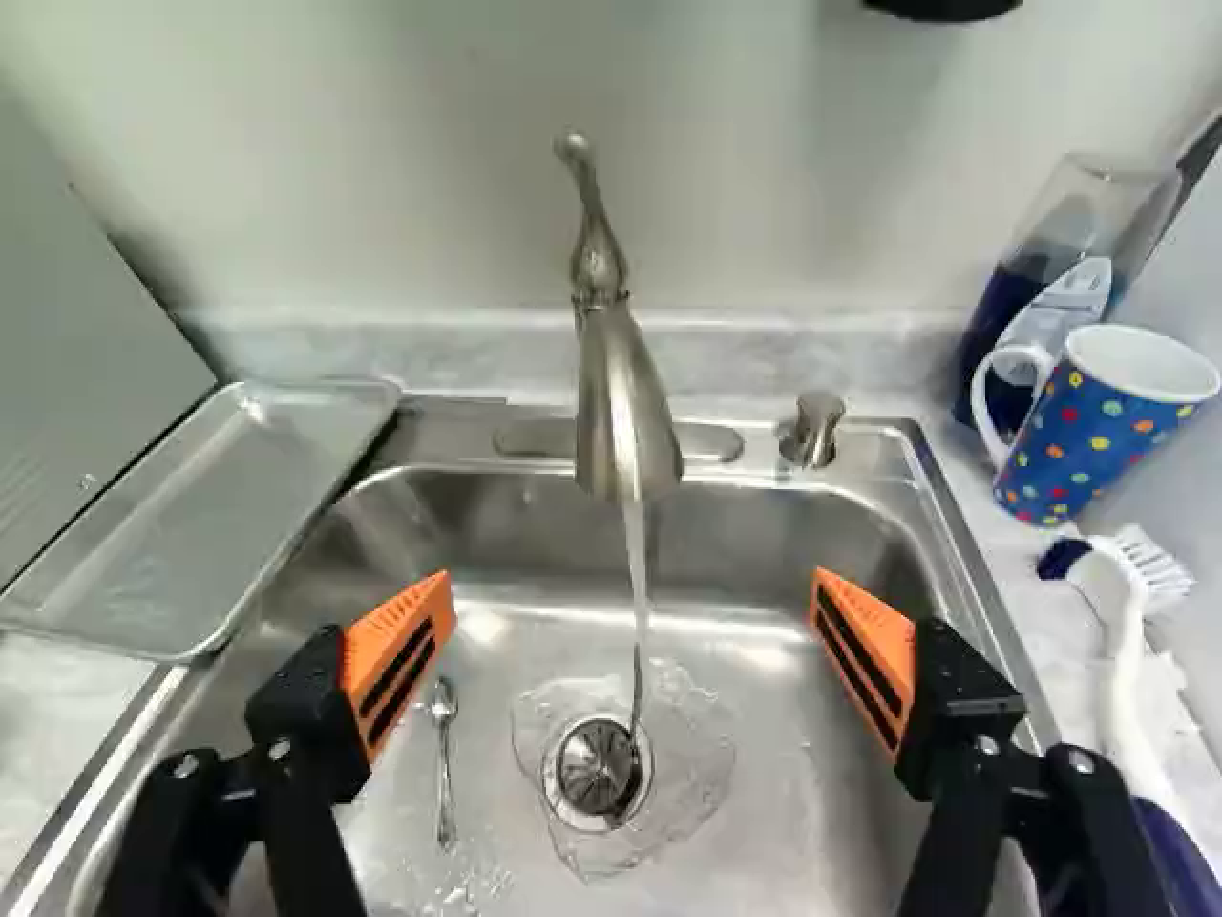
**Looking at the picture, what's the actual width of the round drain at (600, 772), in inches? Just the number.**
4

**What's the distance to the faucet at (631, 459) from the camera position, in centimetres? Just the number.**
21

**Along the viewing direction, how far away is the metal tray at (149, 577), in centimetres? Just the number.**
39

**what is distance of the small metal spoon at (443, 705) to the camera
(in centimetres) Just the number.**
51

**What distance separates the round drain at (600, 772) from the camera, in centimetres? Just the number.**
48

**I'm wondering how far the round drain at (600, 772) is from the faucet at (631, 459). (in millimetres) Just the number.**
413

